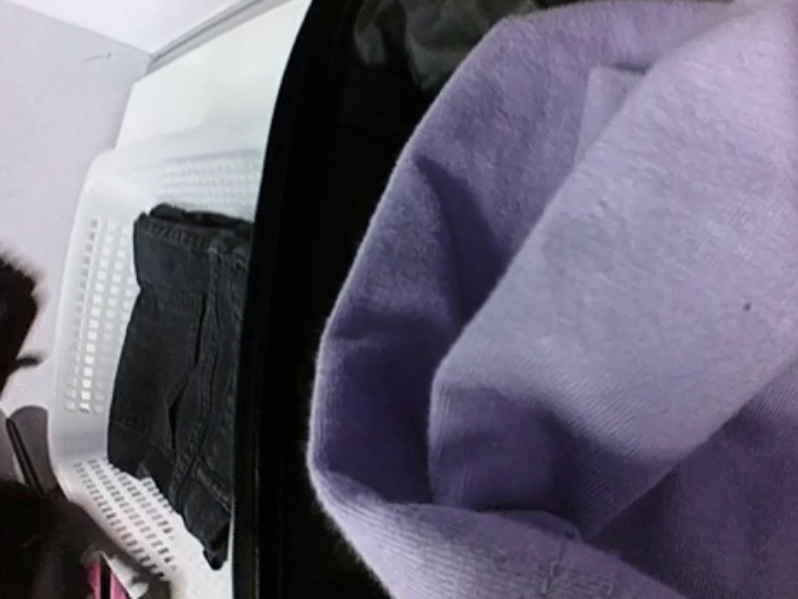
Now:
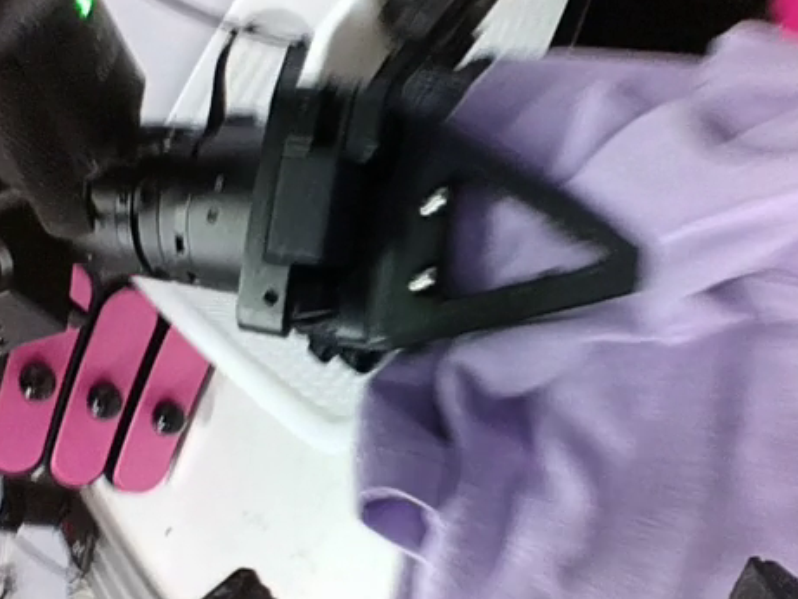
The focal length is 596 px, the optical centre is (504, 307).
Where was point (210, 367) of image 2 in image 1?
hidden
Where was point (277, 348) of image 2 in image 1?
[178, 562]
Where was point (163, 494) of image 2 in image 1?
out of view
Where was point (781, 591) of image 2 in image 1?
on the gripper
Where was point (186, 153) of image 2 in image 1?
moved
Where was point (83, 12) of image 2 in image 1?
out of view
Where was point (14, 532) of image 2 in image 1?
out of view
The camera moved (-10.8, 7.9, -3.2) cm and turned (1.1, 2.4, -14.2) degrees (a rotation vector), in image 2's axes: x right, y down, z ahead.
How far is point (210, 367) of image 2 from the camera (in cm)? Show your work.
In image 1: hidden, so can't triangulate
Estimated depth ≈ 47.0 cm
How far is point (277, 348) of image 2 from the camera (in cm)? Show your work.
In image 1: (178, 562)
Lens distortion: too large to triangulate
Estimated depth ≈ 31.0 cm
